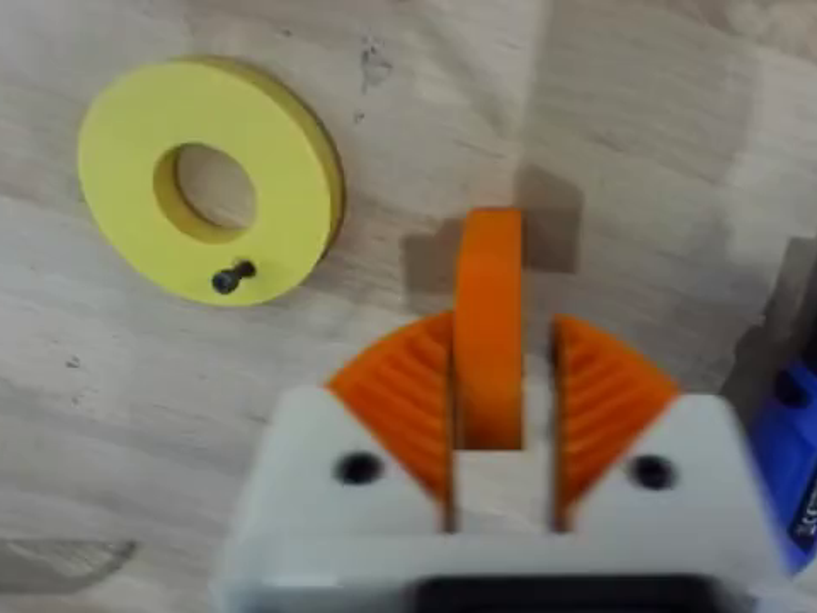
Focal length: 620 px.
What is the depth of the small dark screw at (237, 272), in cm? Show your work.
Real size: about 1.6 cm
Endpoints: (214, 290), (251, 262)
Apparent size = sqrt((251 - 214)^2 + (290 - 262)^2) = 46 px
Distance from the camera = focal length * real size / apparent size = 620 * 1.6 / 46 = 21.6 cm
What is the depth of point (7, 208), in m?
0.242
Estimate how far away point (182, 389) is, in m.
0.279
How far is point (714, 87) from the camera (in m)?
0.211
